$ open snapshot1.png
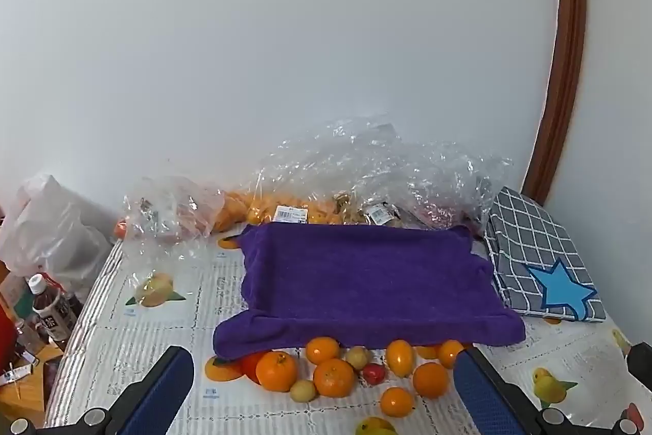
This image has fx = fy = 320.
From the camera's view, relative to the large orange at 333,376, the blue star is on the right.
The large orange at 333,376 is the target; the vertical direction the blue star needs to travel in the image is down.
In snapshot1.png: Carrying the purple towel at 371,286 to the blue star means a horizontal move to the right in the frame.
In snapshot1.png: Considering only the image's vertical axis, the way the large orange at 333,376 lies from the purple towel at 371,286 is down.
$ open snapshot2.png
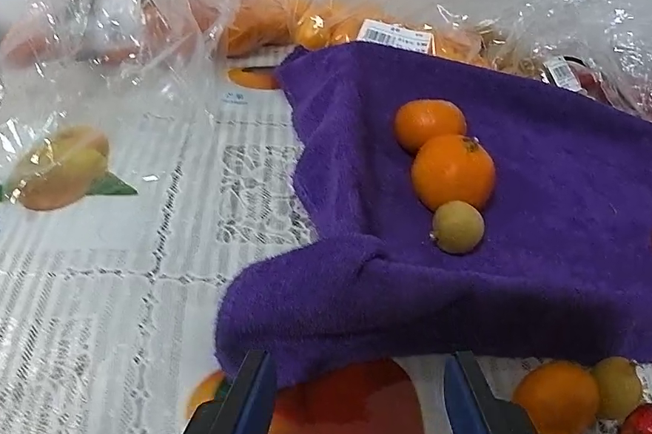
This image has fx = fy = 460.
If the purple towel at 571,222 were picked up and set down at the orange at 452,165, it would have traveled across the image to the left.
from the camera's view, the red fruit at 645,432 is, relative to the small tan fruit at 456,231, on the right.
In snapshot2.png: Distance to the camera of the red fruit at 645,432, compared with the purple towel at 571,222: closer.
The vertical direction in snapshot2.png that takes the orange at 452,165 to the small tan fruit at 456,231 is down.
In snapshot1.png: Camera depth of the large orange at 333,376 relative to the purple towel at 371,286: closer.
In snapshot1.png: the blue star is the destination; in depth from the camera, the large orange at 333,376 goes farther
